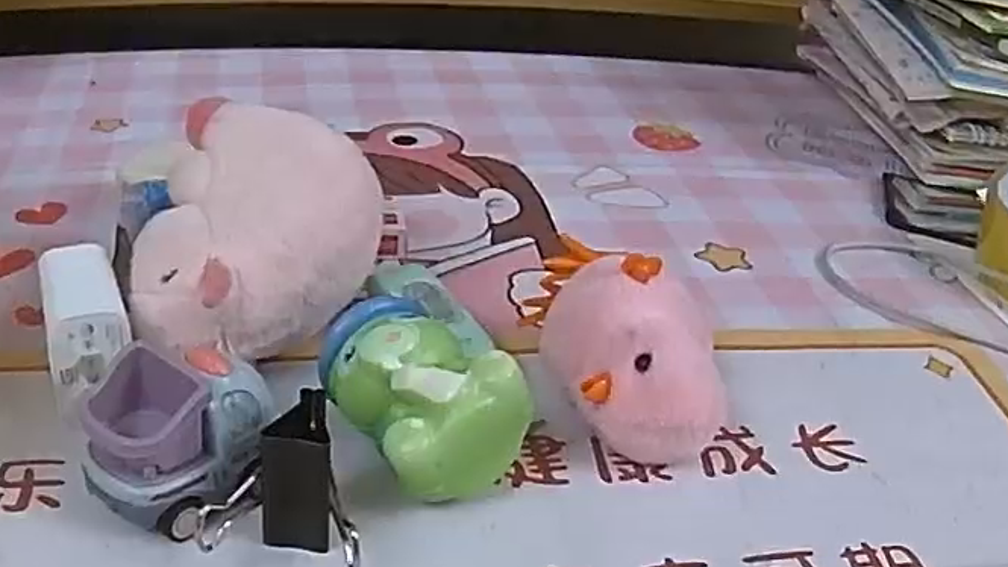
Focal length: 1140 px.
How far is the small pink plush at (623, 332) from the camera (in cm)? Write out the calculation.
Real size ≈ 7.2 cm
Opposite edges: (606, 253), (653, 466)
Size in the image = √((653 - 606)² + (466 - 253)²) = 218 px
Depth = focal length · real size / size in the image = 1140 · 7.2 / 218 = 37.7 cm
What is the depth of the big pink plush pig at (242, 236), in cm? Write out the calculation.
Real size ≈ 7.3 cm
Opposite edges: (168, 206), (360, 284)
Size in the image = √((360 - 168)² + (284 - 206)²) = 207 px
Depth = focal length · real size / size in the image = 1140 · 7.3 / 207 = 40.2 cm
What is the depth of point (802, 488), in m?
0.356
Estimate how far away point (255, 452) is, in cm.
34.1
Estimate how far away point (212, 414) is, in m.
0.326
